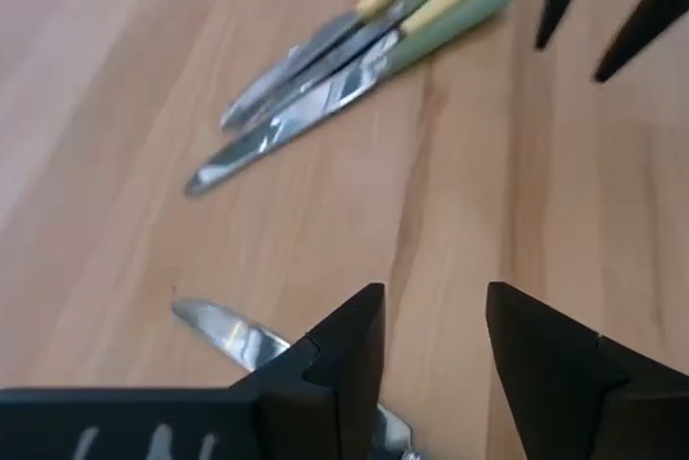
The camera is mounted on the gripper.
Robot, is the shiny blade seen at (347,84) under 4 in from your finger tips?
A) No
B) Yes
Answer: A) No
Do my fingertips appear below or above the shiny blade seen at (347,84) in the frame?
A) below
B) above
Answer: A) below
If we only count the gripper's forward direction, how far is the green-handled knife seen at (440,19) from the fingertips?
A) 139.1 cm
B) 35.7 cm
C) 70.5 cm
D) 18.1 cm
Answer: D) 18.1 cm
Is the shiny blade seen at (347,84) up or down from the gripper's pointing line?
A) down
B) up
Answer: B) up
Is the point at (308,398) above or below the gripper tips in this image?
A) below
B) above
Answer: A) below
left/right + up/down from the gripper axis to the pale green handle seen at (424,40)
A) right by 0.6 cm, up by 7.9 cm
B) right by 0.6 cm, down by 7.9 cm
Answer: A) right by 0.6 cm, up by 7.9 cm
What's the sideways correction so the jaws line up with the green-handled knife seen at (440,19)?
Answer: Right by 1.7 cm
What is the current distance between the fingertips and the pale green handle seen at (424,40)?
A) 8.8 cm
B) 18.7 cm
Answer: B) 18.7 cm
